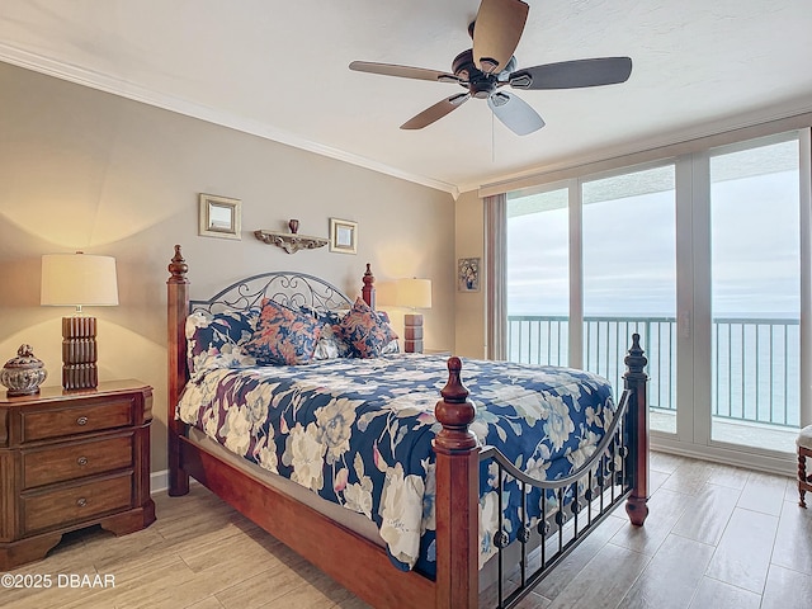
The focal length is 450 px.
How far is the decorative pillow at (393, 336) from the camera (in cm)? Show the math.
Edge pixels: (385, 311), (392, 354)
True span: about 35.7 cm
Span in pixels = sqrt((392 - 385)^2 + (354 - 311)^2) = 44 px
Depth = focal length * true span / span in pixels = 450 * 35.7 / 44 = 365.1 cm
